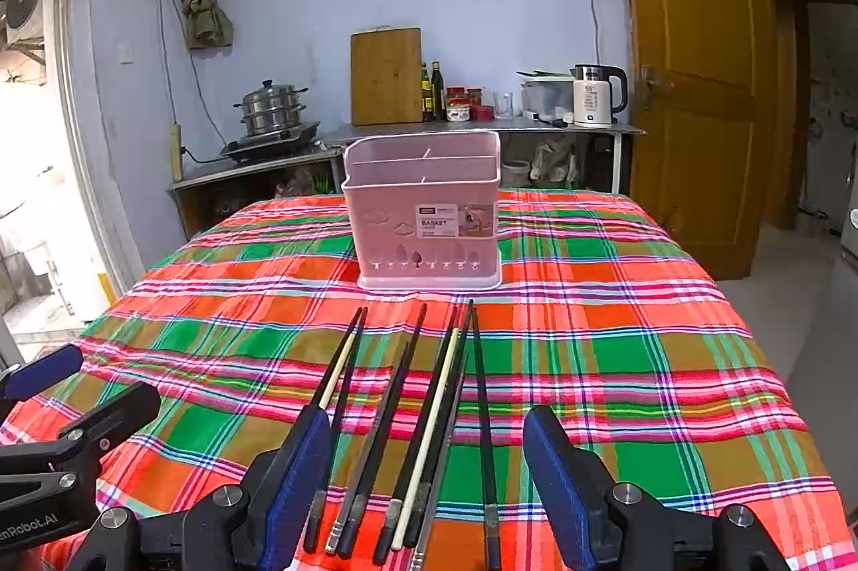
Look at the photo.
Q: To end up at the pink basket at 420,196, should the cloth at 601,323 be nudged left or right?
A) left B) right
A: A)
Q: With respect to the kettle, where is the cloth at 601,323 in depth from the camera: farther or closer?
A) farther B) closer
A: B)
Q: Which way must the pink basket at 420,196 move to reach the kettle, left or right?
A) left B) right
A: B)
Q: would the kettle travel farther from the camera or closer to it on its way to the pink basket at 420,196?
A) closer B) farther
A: A)
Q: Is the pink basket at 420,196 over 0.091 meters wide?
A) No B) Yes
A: B)
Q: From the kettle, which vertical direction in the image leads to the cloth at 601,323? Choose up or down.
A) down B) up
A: A)
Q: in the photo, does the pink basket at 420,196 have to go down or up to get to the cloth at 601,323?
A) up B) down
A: B)
